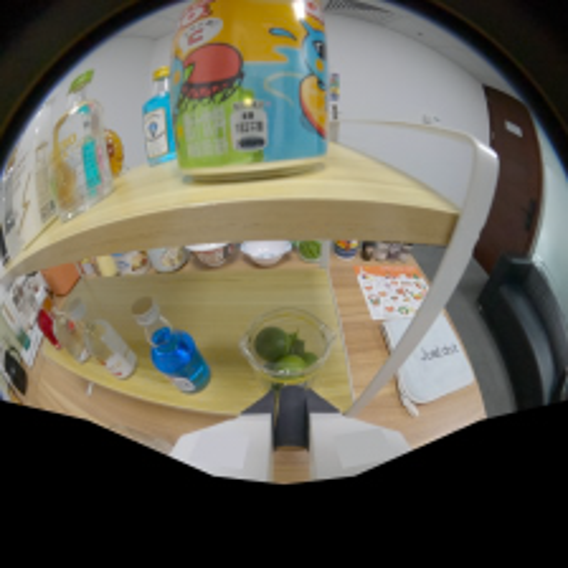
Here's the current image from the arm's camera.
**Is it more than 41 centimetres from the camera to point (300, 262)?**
yes

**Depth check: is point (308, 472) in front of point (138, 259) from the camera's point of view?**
yes

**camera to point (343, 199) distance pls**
4.6 centimetres

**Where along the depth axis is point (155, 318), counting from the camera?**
12.3 centimetres

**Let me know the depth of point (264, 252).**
56.3 centimetres

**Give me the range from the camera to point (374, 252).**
57.3 centimetres

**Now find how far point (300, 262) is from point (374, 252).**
20.7 centimetres

